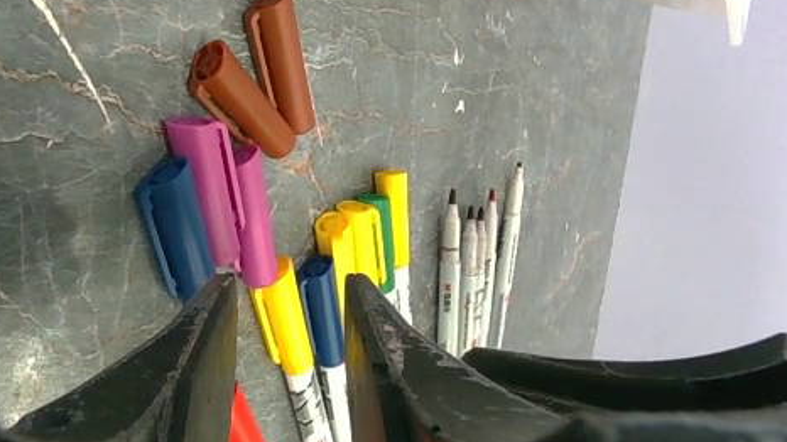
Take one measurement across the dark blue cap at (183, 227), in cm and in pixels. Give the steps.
Actual size ≈ 1.4 cm
Endpoints: (150, 237), (204, 221)
Size in the image = √((204 - 150)² + (237 - 221)²) = 56 px
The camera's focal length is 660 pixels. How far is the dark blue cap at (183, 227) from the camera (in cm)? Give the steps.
Distance = focal length · actual size / size in the image = 660 · 1.4 / 56 = 16.5 cm
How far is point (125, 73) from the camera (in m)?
0.153
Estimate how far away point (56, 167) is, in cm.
14.2
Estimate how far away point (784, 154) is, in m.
0.676
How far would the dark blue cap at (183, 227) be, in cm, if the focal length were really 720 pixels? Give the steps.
Distance = focal length · actual size / size in the image = 720 · 1.4 / 56 = 18.0 cm
